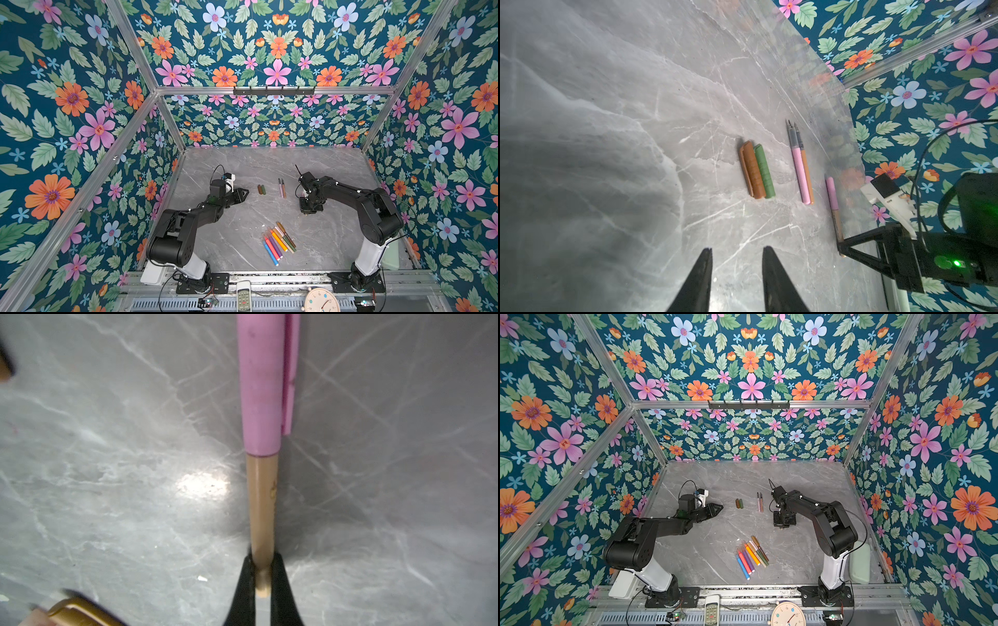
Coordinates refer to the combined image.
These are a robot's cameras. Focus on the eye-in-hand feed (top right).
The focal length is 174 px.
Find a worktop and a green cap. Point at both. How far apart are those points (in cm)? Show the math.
Worktop: at (607, 107), depth ≈ 11.1 cm
Green cap: at (765, 170), depth ≈ 19.4 cm
Gap across the image ≈ 12.0 cm
Depth gap = 19.4 - 11.1 = 8.3 cm
Total distance = √(gap across the image² + depth gap²) = √(12.0² + 8.3²) = 14.6 cm
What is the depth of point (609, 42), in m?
0.119
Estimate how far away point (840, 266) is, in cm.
31.6
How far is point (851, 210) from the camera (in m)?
0.429
